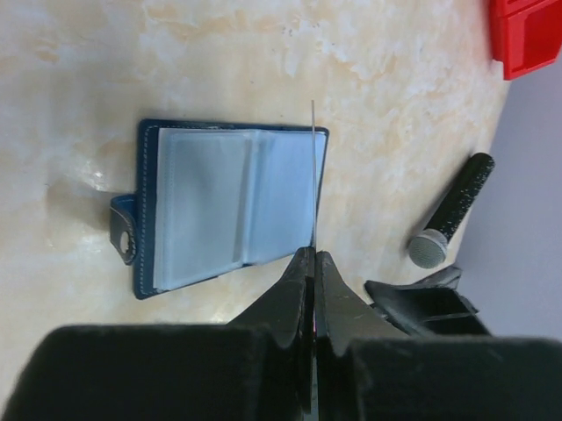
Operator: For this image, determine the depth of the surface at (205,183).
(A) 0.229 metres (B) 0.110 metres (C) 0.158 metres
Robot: A
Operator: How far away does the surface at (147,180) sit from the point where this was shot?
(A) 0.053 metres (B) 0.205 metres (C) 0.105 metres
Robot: B
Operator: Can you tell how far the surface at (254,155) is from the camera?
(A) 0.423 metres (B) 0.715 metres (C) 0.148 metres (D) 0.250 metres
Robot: D
